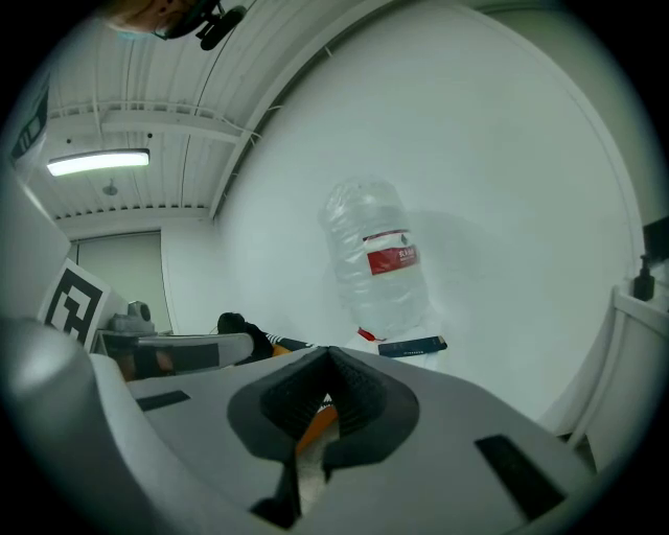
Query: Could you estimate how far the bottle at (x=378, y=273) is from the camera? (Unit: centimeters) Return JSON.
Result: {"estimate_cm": 37.9}
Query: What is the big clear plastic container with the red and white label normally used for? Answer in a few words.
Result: Holding drinking water
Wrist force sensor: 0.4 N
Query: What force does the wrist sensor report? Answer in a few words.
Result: 0.4 N
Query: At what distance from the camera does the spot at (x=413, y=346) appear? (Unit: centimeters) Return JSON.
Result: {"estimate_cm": 35.0}
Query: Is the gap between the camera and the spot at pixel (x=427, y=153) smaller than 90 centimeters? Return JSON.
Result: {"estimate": true}
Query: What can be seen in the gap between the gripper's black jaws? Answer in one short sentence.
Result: Something with orange and pale parts shows in the gap between the jaws.
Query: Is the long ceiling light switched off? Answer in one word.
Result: No
